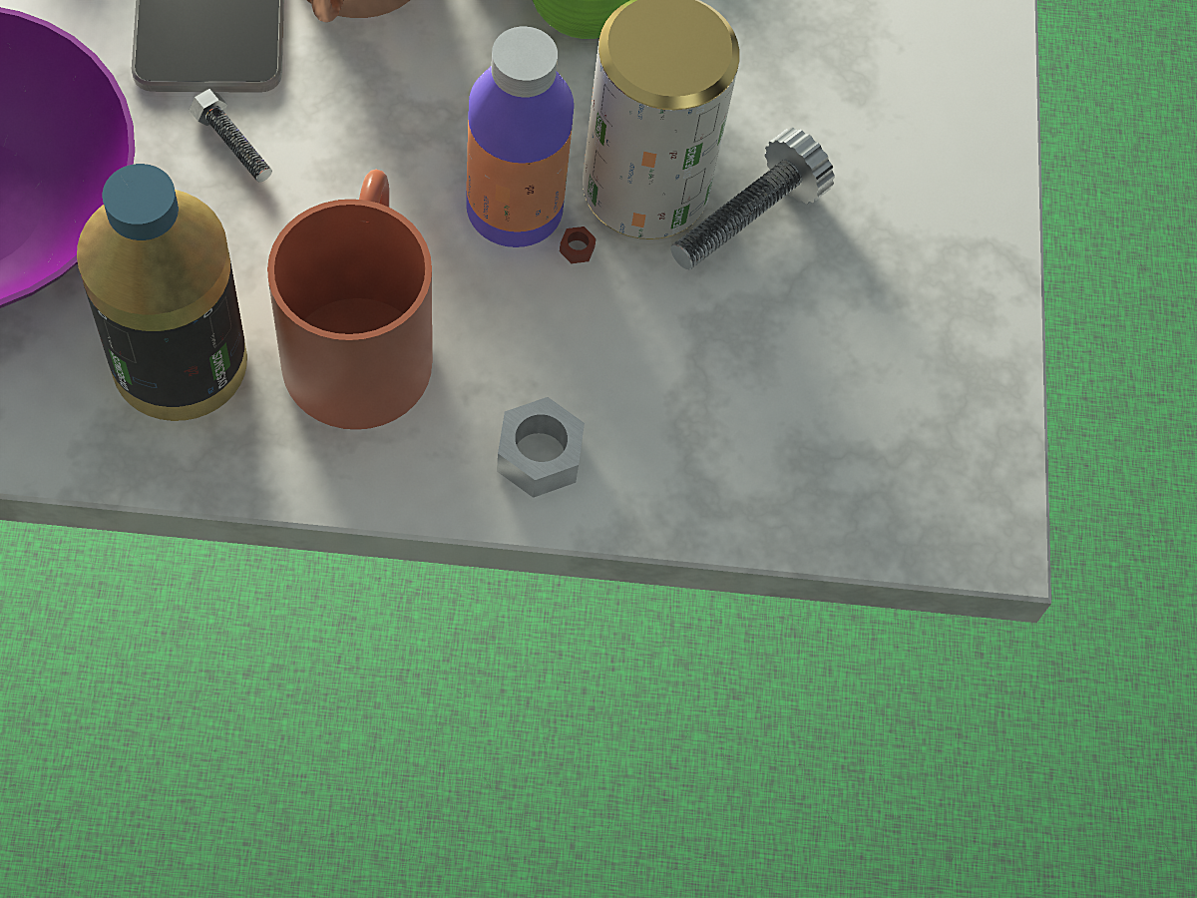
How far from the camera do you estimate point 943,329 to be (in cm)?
101.5

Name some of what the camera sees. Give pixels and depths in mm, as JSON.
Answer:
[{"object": "bottle", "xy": [163, 295], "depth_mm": 865}, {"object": "bolt", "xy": [784, 177], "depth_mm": 1018}]

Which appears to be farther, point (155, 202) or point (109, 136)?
point (109, 136)

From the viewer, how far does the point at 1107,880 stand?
177.9 centimetres

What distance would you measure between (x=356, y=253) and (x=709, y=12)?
7.94 inches

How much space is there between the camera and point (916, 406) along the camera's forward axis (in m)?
0.994

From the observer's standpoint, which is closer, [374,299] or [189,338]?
[189,338]

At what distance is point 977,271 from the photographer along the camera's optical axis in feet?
3.382

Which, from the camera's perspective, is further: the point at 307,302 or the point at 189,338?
the point at 307,302

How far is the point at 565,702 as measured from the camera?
5.949ft

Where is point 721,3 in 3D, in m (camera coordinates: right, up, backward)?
(0.067, 0.243, -1.093)

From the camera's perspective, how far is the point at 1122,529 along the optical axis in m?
1.930

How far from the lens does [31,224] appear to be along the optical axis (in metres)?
0.997

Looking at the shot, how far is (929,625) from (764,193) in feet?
3.072

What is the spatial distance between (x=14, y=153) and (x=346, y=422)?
22.9 cm

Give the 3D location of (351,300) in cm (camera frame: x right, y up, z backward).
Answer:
(-12.2, 7.3, -99.2)

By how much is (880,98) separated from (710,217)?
13.6 centimetres

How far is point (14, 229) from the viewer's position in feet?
3.266
